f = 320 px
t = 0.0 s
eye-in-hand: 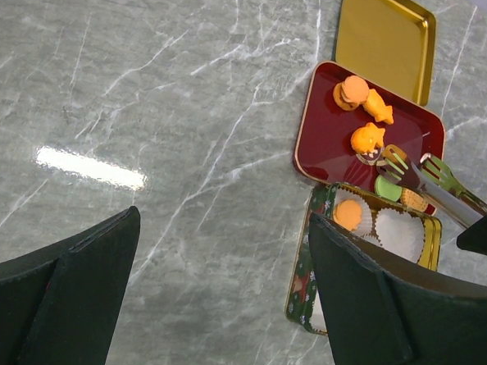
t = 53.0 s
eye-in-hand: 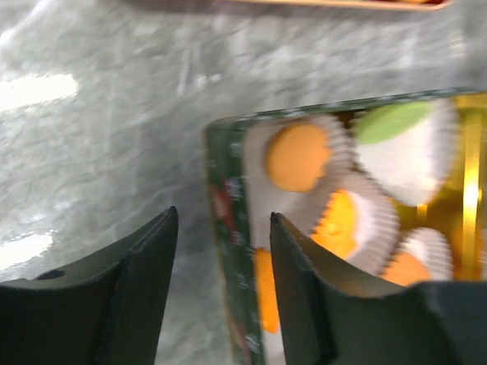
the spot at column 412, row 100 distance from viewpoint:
19.3 centimetres
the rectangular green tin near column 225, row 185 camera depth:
15.7 centimetres
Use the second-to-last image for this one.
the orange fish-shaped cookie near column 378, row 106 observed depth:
45.2 centimetres
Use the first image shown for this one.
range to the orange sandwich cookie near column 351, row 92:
43.0 centimetres
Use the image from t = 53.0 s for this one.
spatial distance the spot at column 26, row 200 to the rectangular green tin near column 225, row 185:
9.7 centimetres
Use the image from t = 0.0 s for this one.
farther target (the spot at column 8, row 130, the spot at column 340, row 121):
The spot at column 340, row 121
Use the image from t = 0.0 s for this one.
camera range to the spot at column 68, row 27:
34.0 centimetres
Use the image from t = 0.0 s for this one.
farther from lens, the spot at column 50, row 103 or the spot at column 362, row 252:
The spot at column 50, row 103
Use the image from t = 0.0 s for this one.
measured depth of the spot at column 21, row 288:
6.8 centimetres
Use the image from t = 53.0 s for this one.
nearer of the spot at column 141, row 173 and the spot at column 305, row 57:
The spot at column 141, row 173
